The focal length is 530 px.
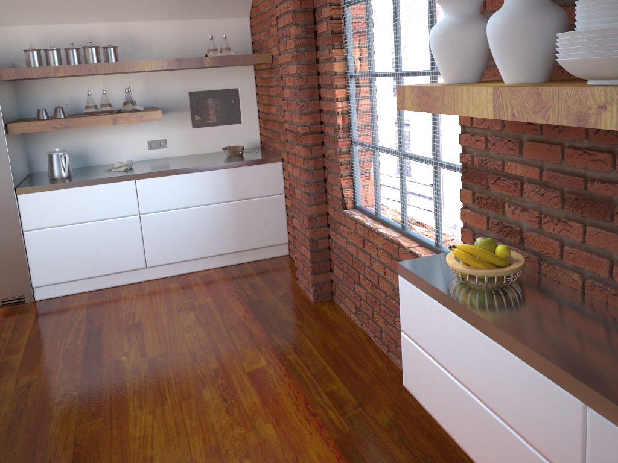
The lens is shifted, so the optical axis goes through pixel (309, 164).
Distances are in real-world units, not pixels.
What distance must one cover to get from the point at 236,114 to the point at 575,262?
3.79 metres

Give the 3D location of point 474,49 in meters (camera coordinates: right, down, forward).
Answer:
(0.47, -0.33, 1.52)

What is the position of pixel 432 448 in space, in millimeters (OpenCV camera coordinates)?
(502, 1155, 2162)

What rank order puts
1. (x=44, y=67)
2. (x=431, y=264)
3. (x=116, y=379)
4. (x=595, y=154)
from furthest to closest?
1. (x=44, y=67)
2. (x=116, y=379)
3. (x=431, y=264)
4. (x=595, y=154)

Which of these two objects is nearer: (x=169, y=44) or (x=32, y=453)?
(x=32, y=453)

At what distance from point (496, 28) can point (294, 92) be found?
221 centimetres

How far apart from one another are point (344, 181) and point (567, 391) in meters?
2.13

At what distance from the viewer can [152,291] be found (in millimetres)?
3986

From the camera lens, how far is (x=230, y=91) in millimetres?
4901

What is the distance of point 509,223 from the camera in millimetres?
1804

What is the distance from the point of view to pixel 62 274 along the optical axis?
3973 millimetres

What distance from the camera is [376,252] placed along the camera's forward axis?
2.86m

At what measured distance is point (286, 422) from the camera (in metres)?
2.38

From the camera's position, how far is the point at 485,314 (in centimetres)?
143

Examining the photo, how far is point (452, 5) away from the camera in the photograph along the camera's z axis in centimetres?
154

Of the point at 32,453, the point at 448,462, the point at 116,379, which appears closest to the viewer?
the point at 448,462

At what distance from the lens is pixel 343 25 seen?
3073mm

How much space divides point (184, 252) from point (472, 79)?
3208 millimetres

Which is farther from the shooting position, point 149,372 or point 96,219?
point 96,219

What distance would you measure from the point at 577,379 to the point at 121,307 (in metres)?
3.28

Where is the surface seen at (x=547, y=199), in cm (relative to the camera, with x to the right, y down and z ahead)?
(72, 11, 161)

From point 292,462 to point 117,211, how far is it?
250cm

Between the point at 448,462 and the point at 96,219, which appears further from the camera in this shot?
the point at 96,219
